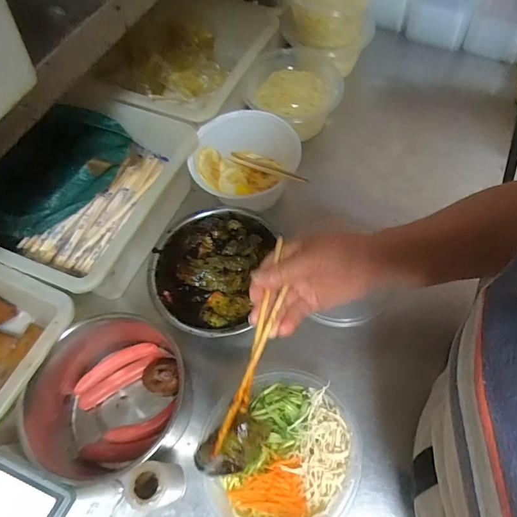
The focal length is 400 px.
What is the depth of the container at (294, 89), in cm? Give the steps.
Edge pixels: (257, 59), (333, 109)
Actual span ≈ 15.9 cm
Apparent span = √((333 − 257)² + (109 − 59)²) = 91 px
Distance from the camera = focal length × actual span / apparent span = 400 × 15.9 / 91 = 69.9 cm
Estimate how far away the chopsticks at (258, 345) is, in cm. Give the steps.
Edge pixels: (282, 237), (215, 456)
Actual span ≈ 19.7 cm
Apparent span = √((282 − 215)² + (456 − 237)²) = 229 px
Distance from the camera = focal length × actual span / apparent span = 400 × 19.7 / 229 = 34.4 cm
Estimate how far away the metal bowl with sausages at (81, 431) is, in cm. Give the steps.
Edge pixels: (17, 403), (189, 405)
Actual span ≈ 20.3 cm
Apparent span = √((189 − 17)² + (405 − 403)²) = 172 px
Distance from the camera = focal length × actual span / apparent span = 400 × 20.3 / 172 = 47.2 cm
